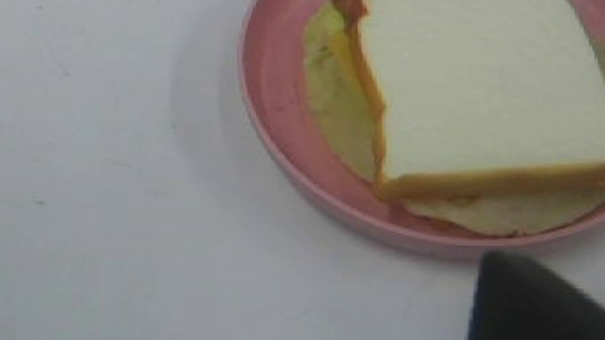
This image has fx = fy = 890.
(1) Left of the end effector or right of it, where's the pink plate at pixel x=271, y=77?
Solution: Right
(2) Left of the end effector or right of it, where's the sandwich at pixel x=492, y=77?
Solution: Right
